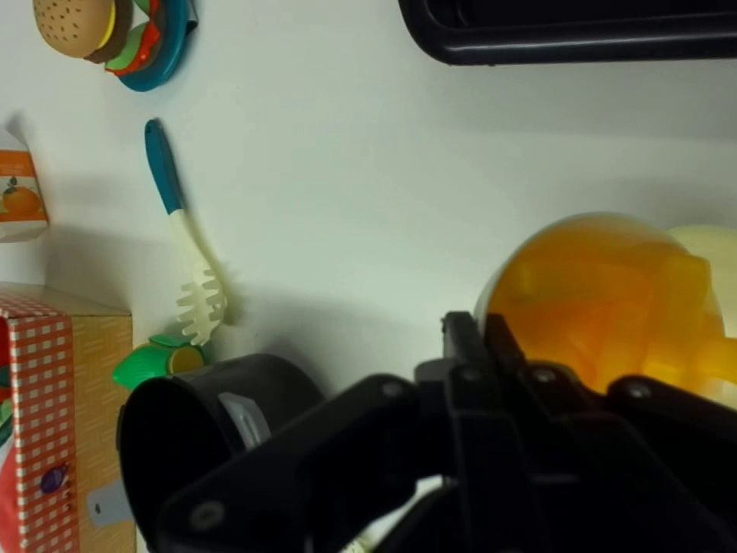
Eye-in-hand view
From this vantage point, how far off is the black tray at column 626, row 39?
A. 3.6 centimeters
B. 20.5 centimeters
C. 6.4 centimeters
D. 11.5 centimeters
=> B. 20.5 centimeters
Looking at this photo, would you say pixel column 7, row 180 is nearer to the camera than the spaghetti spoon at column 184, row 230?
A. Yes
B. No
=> B. No
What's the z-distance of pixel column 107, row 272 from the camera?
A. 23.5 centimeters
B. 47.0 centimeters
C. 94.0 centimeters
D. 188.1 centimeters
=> B. 47.0 centimeters
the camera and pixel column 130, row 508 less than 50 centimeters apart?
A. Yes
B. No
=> A. Yes
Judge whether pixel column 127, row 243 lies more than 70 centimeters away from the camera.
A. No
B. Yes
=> A. No
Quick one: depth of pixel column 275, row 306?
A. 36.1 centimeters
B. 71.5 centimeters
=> A. 36.1 centimeters
